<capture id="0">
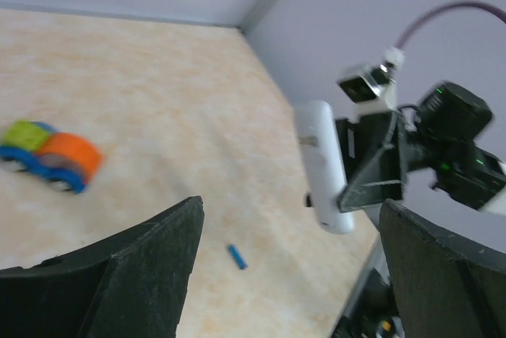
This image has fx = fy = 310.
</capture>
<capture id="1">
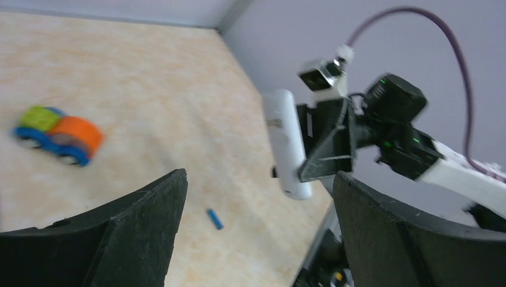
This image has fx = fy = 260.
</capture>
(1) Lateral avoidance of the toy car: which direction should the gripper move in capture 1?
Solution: Right.
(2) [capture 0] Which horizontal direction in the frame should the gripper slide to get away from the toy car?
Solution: Right.
